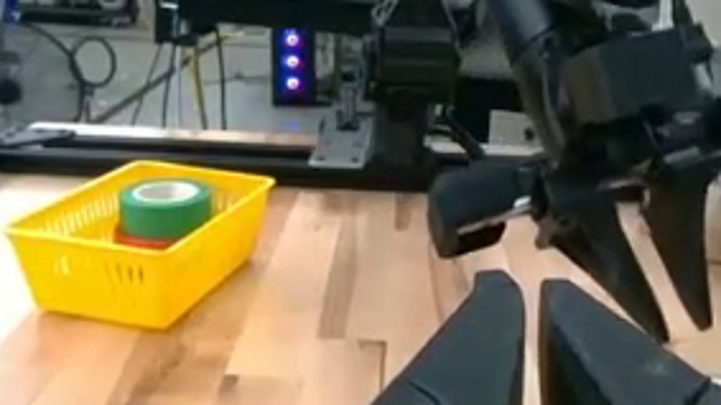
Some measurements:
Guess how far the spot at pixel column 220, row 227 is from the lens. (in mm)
526 mm

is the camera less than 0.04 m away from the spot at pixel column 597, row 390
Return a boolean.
False

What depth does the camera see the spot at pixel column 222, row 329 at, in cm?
50.1 cm

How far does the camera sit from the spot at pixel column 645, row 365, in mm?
77 mm

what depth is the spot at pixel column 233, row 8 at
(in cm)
103.3 cm

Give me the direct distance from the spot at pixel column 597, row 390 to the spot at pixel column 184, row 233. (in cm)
48.7 cm

